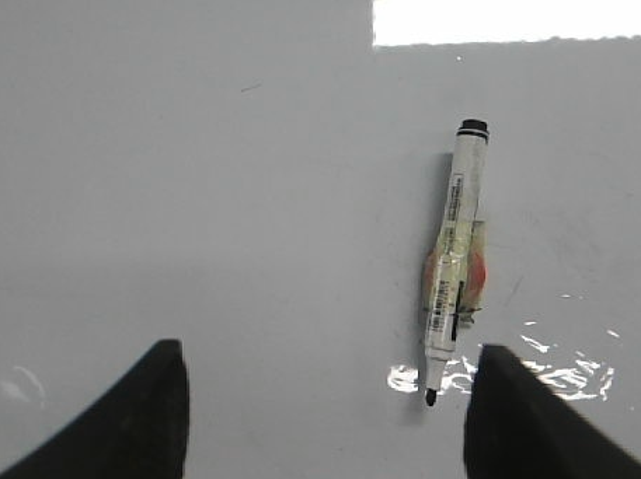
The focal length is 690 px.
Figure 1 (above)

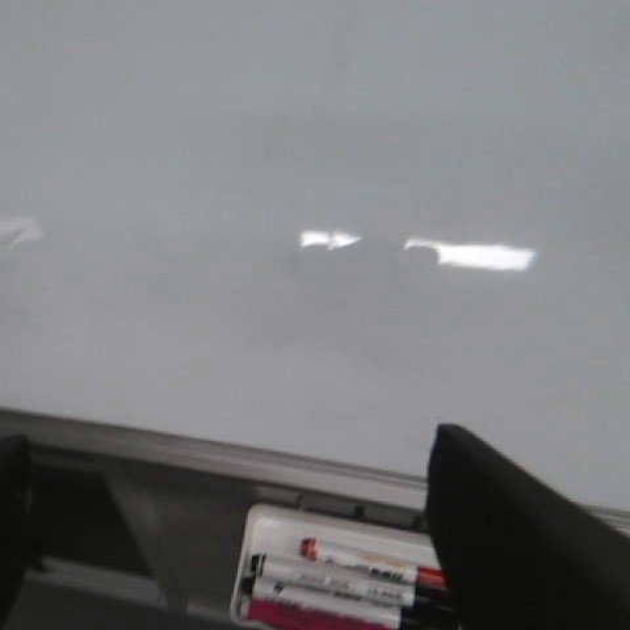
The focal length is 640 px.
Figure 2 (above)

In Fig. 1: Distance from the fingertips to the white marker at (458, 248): 21.6 cm.
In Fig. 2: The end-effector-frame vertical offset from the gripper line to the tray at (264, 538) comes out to 25.4 cm down.
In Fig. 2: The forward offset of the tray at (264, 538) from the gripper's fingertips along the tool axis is 27.8 cm.
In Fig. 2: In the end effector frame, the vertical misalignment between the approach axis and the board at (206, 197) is 0.5 cm up.
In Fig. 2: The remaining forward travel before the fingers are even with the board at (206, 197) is 23.0 cm.
